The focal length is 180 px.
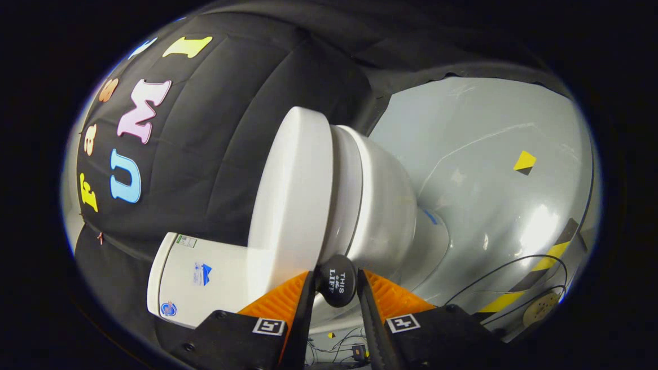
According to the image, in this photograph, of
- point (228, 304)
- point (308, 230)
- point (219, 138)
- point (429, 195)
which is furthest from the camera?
point (219, 138)

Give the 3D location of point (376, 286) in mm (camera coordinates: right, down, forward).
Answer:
(29, 71, 95)

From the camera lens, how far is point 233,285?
0.983 feet

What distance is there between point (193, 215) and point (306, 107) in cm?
76.0

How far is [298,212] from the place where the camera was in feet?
0.391

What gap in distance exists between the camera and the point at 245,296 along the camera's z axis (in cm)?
28.0

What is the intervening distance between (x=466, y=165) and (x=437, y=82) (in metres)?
0.383

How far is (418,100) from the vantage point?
1.658ft

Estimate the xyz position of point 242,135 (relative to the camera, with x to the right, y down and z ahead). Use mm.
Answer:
(-336, -227, 649)

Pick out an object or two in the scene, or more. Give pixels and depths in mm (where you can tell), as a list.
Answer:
- small yellow-and-black marker [525, 162]
- black round lift knob [337, 280]
- toilet [357, 202]
- grey floor [492, 174]
- white tank [200, 281]: 279 mm

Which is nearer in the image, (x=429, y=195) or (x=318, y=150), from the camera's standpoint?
(x=318, y=150)

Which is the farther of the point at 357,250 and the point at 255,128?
the point at 255,128

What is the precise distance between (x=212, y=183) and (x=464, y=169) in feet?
2.850

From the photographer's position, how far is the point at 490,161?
26.4cm

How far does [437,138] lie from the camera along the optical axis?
1.325 ft

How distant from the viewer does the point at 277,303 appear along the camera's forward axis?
0.079 m

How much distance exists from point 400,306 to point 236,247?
0.446 m

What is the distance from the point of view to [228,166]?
2.234 feet
